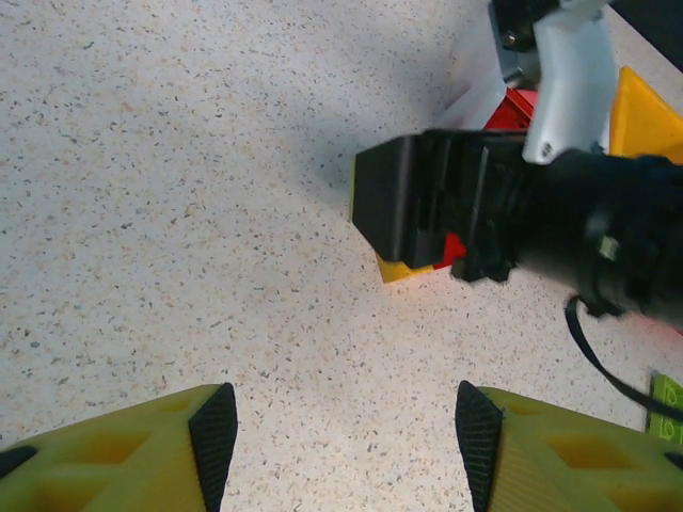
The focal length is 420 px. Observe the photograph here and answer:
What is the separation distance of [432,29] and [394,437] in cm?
36.6

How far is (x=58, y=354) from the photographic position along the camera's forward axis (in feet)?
0.700

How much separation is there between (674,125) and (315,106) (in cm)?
35.8

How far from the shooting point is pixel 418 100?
36.7 centimetres

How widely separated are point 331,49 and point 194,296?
22.8 centimetres

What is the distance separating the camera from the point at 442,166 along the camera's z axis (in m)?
0.171

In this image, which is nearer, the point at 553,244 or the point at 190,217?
the point at 553,244

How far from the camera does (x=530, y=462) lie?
0.060m

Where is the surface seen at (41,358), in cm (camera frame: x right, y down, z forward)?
(-15.4, 5.3, 21.0)

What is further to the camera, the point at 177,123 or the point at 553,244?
the point at 177,123

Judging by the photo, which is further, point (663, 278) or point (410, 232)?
point (410, 232)

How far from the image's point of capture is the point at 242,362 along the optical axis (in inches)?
9.90

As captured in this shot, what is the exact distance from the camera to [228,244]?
26.5 centimetres

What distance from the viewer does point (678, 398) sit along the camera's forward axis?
405 mm

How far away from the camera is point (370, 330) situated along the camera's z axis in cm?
29.3

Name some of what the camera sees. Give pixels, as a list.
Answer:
- red brick [456,251]

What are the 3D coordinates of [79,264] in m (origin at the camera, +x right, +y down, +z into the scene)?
(-0.145, 0.005, 0.227)

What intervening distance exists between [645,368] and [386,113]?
0.360 m
